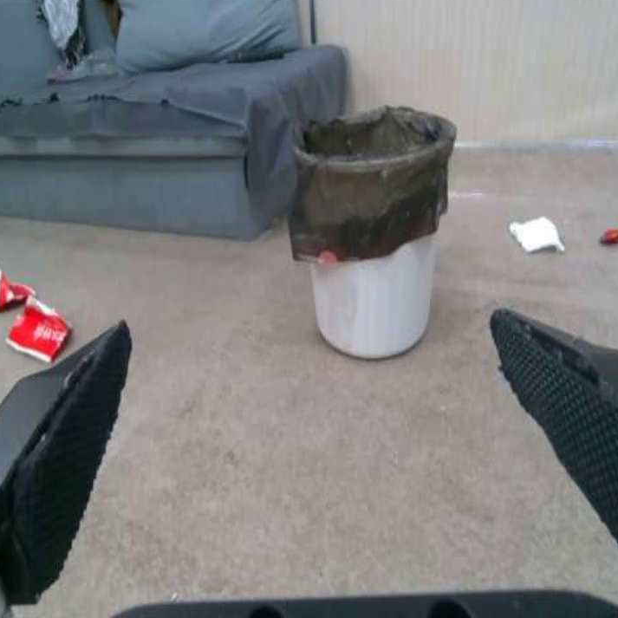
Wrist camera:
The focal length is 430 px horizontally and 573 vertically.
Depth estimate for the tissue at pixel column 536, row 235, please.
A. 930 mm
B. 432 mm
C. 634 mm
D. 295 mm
A. 930 mm
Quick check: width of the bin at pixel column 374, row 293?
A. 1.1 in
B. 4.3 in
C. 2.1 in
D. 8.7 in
D. 8.7 in
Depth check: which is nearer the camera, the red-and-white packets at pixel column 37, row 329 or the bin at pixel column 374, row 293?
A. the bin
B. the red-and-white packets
A. the bin
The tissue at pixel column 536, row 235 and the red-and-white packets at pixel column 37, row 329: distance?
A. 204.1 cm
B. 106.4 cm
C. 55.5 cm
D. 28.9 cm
B. 106.4 cm
